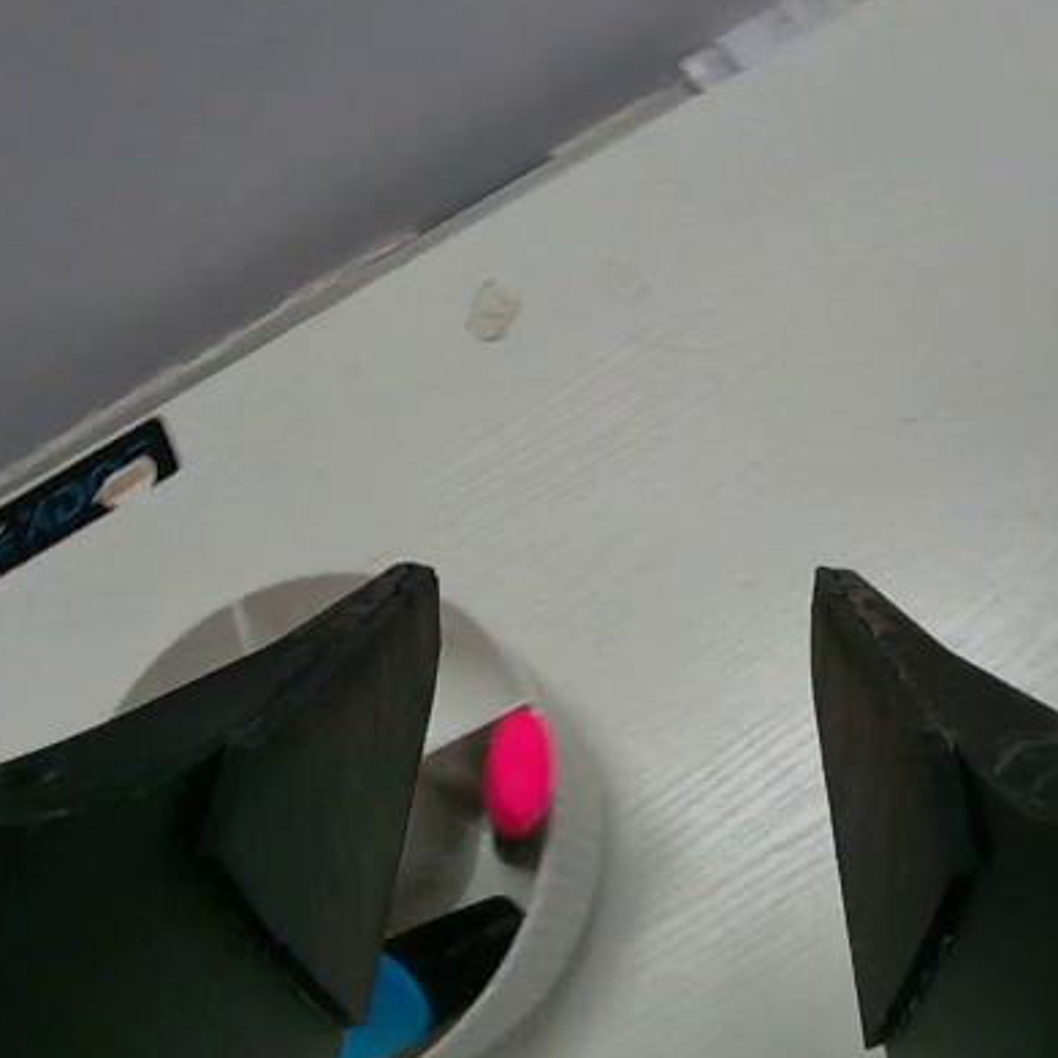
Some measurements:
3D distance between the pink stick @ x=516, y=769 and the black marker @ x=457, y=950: 6 centimeters
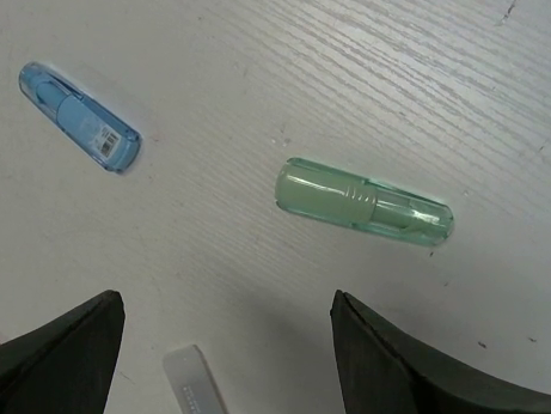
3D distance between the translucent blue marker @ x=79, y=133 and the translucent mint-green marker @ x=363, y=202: 16 centimeters
